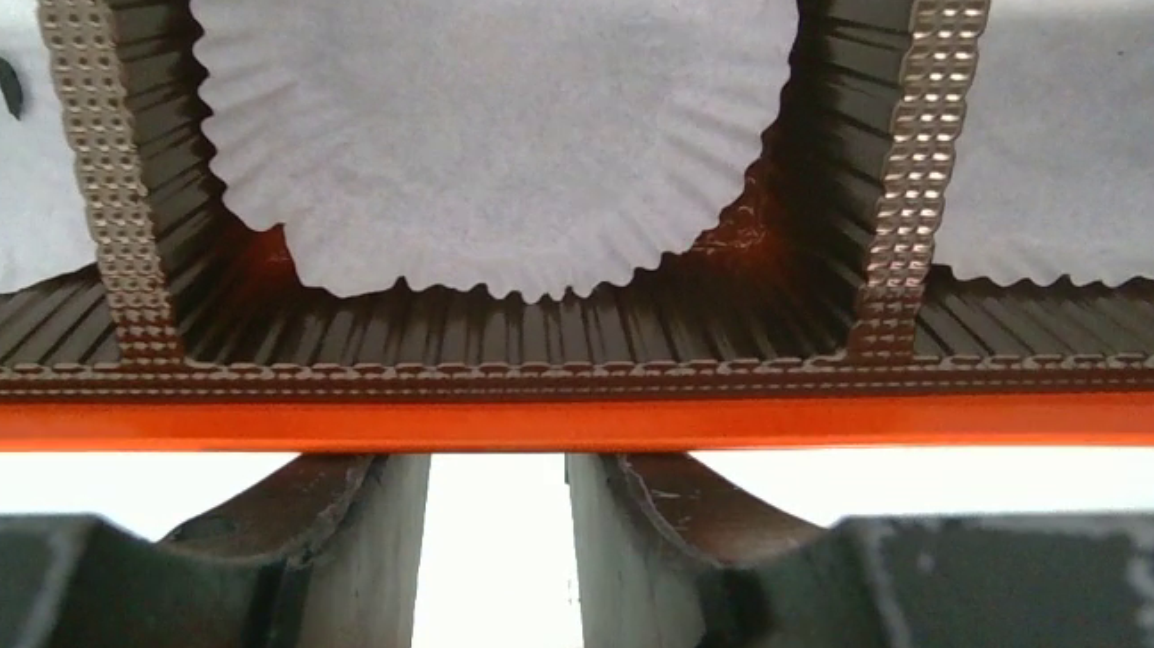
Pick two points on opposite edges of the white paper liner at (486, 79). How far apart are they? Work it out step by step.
True size ~ 9.8 cm
Edges: (209, 79), (786, 79)
Size in the image = 786 - 209 = 577 px
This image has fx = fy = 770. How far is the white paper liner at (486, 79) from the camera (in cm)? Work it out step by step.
Distance = focal length * true size / size in the image = 770 * 9.8 / 577 = 13.1 cm
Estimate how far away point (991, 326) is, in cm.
11.9
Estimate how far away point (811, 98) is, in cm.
12.6
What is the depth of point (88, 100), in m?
0.104
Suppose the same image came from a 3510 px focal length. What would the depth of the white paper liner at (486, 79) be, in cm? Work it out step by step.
Distance = focal length * true size / size in the image = 3510 * 9.8 / 577 = 59.6 cm
